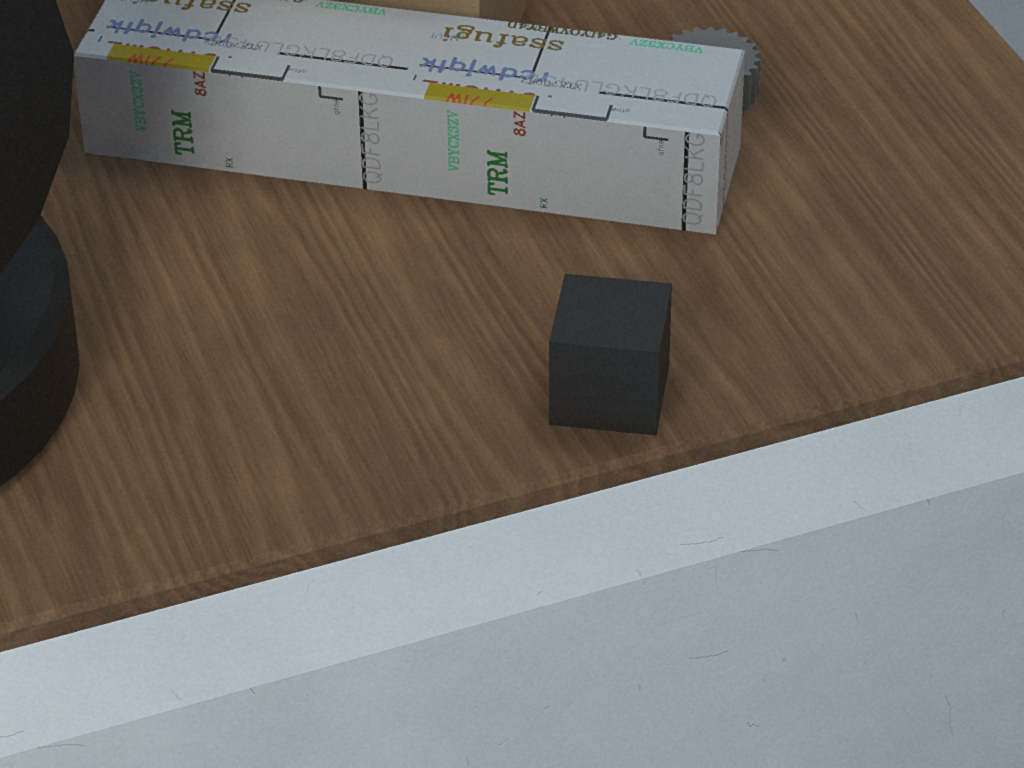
please estimate depth for the block @ (609,354)
Spell it out.
Eight hundred four millimetres.
please estimate depth for the box @ (418,105)
Spell it out.
Eight hundred eighty millimetres.
please estimate depth for the spot at pixel (80,48)
Spell it out.
Eight hundred ninety-seven millimetres.
please estimate depth for the spot at pixel (69,196)
Spell it out.
Nine hundred three millimetres.
please estimate depth for the spot at pixel (151,75)
Spell it out.
Eight hundred ninety-four millimetres.
please estimate depth for the spot at pixel (583,192)
Spell it out.
Eight hundred eighty-seven millimetres.
what is distance of the spot at pixel (699,104) to the camera
Spell it out.
Eight hundred seventy-three millimetres.
Quick check: how far is the block @ (609,354) from the box @ (418,105)? Spell it out.
One hundred seventeen millimetres.
